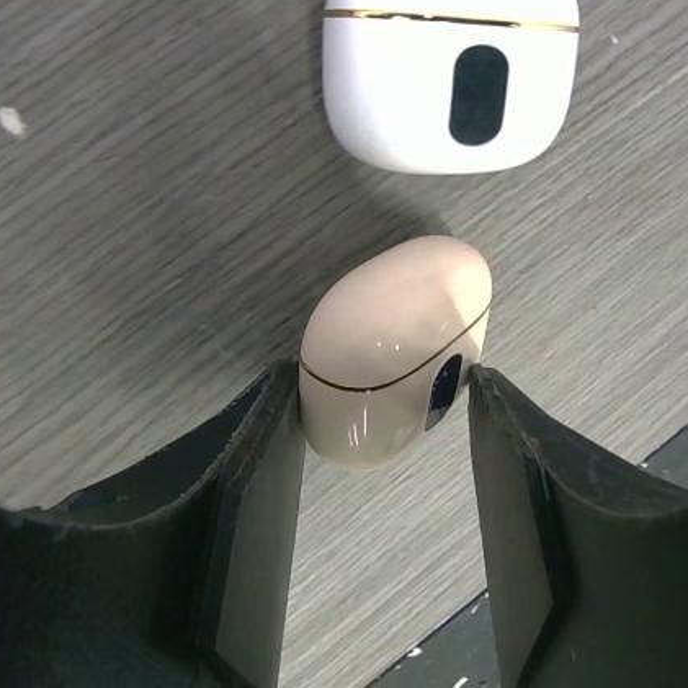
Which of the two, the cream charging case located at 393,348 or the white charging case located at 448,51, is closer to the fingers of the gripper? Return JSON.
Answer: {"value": "cream charging case"}
